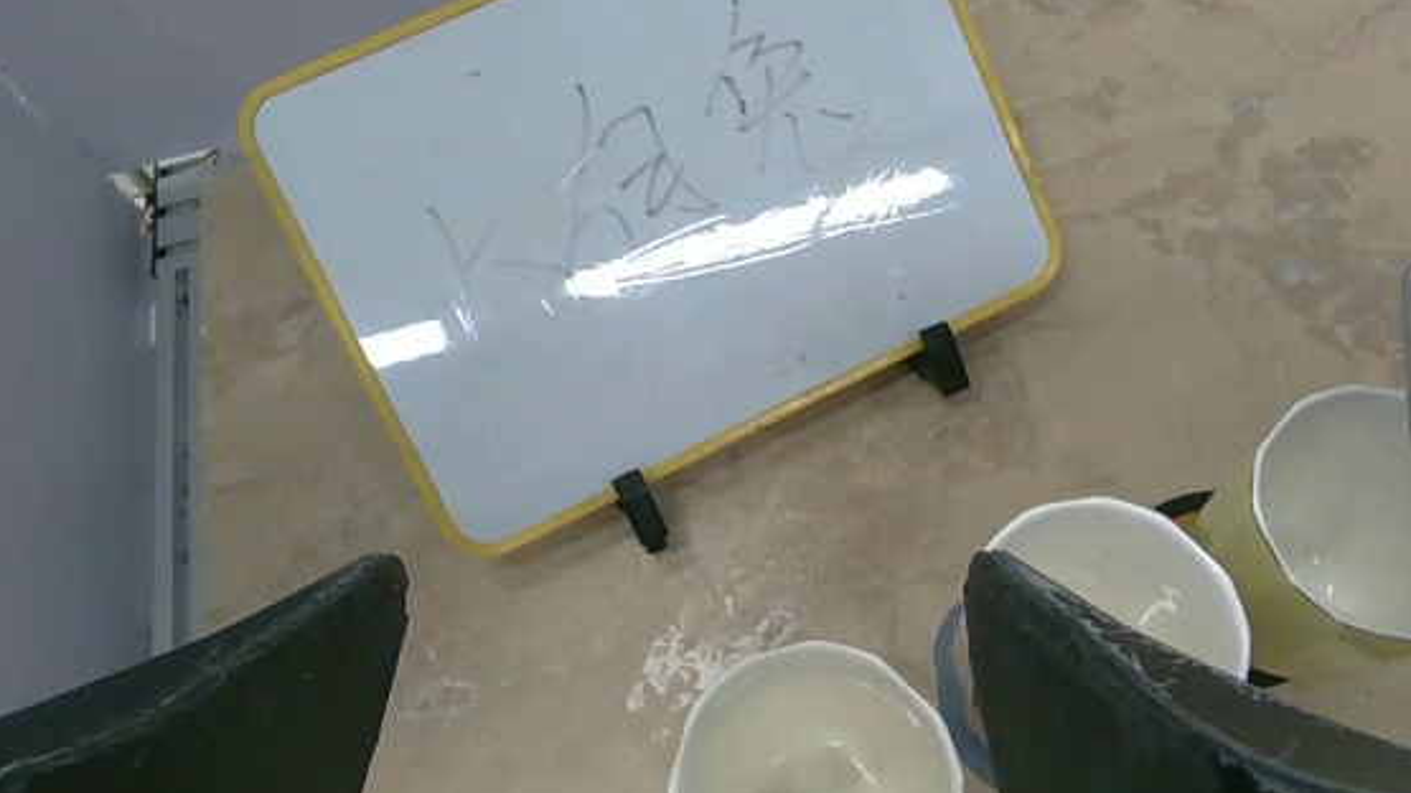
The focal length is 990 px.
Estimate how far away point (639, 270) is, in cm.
41.7
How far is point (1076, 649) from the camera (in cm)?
10.3
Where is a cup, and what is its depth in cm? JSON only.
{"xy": [1361, 514], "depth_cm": 33.8}
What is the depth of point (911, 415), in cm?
45.3
